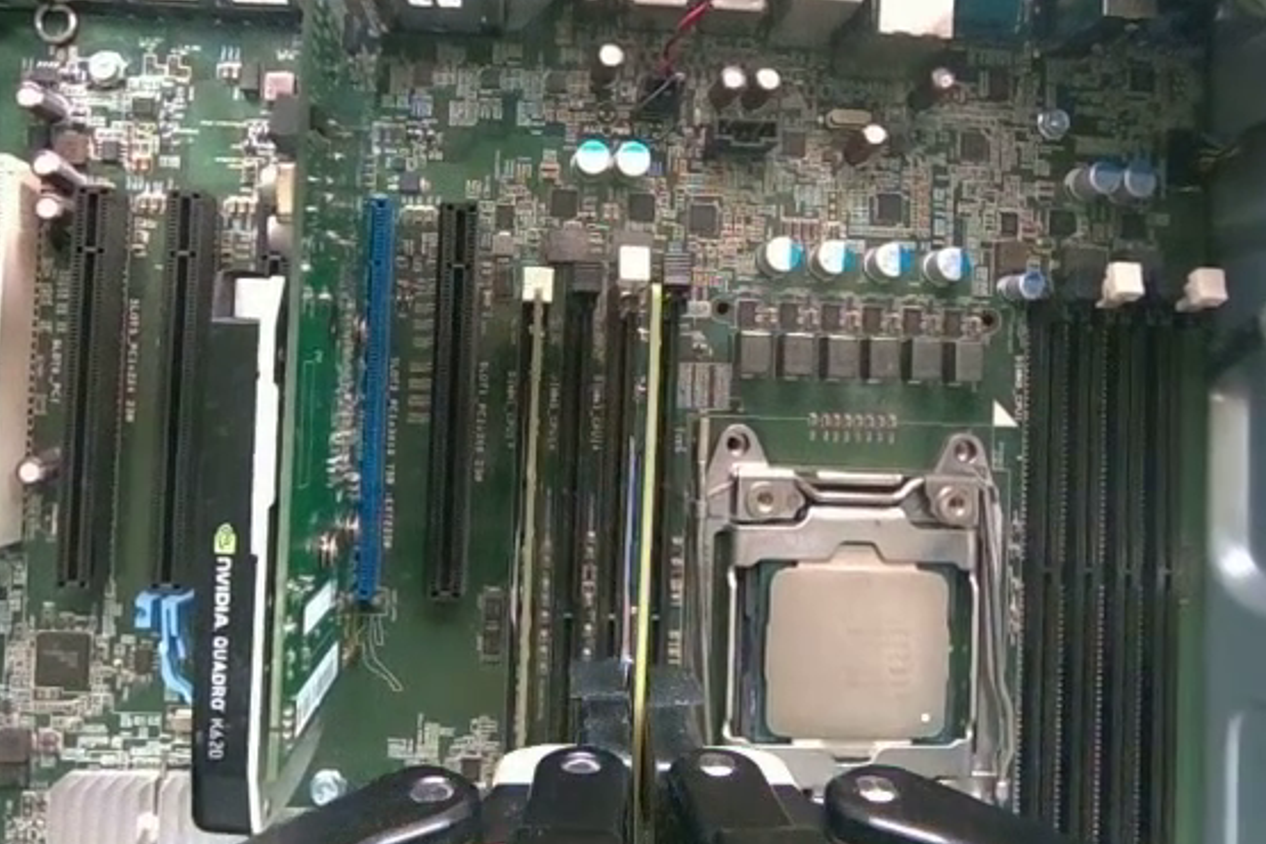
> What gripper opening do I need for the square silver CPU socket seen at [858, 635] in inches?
1.8 inches.
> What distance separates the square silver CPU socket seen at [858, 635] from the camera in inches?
8.3 inches.
